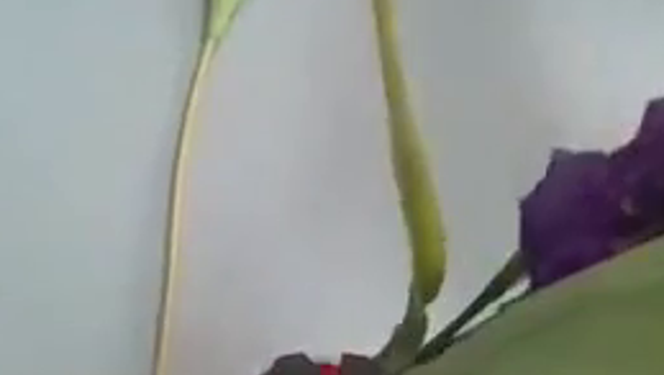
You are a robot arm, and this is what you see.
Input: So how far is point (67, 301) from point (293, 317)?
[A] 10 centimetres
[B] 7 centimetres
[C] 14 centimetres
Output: [A] 10 centimetres
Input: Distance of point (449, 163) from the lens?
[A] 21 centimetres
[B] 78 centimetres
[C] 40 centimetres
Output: [C] 40 centimetres
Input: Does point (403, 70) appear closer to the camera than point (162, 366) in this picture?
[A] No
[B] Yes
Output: [A] No
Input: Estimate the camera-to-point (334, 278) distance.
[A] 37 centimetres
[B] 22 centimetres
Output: [A] 37 centimetres
